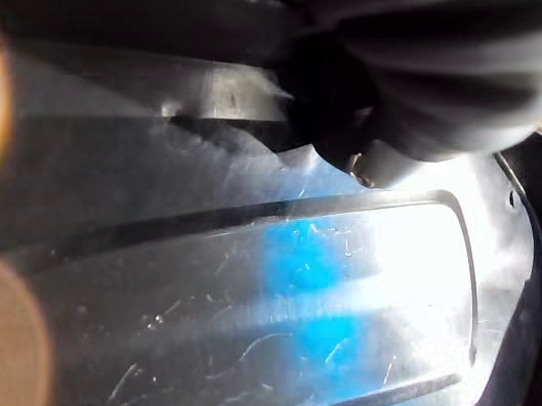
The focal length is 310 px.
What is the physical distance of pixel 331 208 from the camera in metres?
0.102

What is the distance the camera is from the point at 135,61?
8.5cm

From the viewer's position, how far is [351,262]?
0.103 m

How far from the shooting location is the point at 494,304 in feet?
0.474

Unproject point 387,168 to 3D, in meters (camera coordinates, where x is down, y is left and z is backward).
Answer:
(-0.009, -0.029, -0.074)

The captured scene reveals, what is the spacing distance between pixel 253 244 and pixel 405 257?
6.0 centimetres

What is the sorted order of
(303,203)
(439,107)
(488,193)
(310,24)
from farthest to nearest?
(488,193), (303,203), (310,24), (439,107)

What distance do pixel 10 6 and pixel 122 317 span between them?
0.253 ft

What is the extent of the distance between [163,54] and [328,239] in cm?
7.4

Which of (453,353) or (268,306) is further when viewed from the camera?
(453,353)

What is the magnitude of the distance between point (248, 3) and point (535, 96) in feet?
0.192

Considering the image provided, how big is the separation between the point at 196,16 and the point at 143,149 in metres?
0.036

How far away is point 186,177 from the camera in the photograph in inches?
3.51

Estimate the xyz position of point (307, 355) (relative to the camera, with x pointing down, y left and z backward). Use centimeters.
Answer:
(4.7, -1.2, -9.5)

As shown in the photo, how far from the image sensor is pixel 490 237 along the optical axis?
0.142 metres

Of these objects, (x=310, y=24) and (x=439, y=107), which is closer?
(x=439, y=107)

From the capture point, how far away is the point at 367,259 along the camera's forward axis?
0.106 meters

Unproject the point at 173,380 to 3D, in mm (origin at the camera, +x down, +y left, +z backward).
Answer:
(47, 25, -83)

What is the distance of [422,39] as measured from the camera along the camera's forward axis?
46 millimetres

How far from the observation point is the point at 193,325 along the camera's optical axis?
85 millimetres

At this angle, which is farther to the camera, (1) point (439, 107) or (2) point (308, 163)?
(2) point (308, 163)

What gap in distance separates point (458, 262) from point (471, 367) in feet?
0.161

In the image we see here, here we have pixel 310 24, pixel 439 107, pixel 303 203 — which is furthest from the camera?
pixel 303 203
